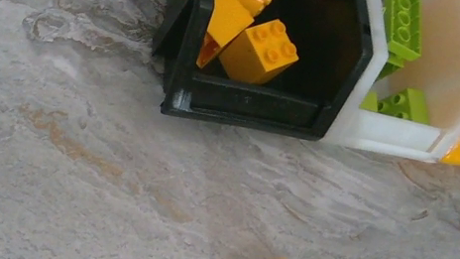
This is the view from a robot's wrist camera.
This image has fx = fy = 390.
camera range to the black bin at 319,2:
27 centimeters
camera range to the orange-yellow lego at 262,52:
25 centimeters
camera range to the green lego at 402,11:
32 centimeters
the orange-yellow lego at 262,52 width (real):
5 centimeters
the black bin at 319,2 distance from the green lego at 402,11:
10 centimeters
